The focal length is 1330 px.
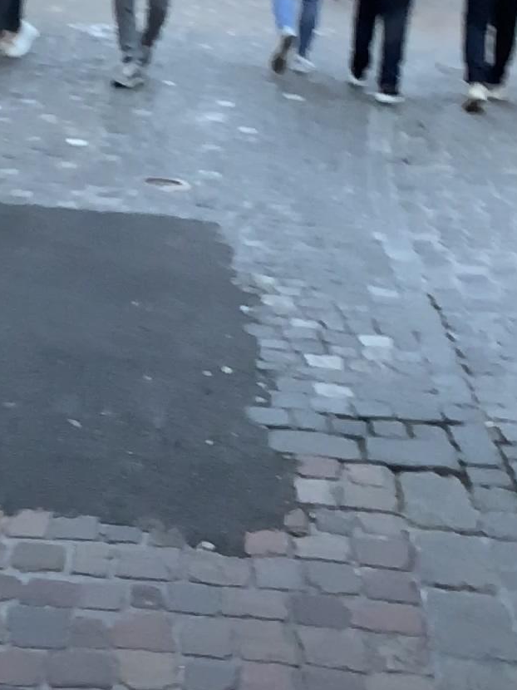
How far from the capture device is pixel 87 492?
271 centimetres

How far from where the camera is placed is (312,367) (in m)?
3.49

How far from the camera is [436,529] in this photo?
2.73 meters

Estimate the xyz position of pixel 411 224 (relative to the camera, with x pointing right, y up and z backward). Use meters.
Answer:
(0.56, 0.44, -4.89)

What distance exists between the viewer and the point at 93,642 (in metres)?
2.22

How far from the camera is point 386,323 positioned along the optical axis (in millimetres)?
3866

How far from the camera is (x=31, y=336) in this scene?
347 cm

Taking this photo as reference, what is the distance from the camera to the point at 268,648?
7.45ft

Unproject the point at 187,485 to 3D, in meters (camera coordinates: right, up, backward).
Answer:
(-0.15, -0.29, -2.79)

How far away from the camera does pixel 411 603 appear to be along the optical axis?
2.46 meters

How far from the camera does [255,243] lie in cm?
450
